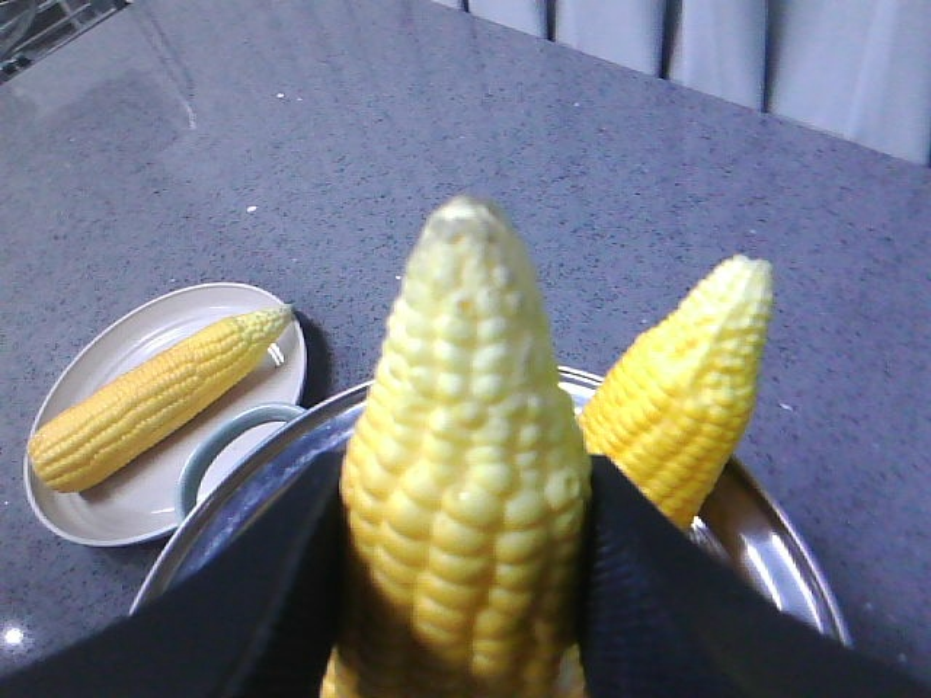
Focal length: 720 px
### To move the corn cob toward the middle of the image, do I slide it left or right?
right

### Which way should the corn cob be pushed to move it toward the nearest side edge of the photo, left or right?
left

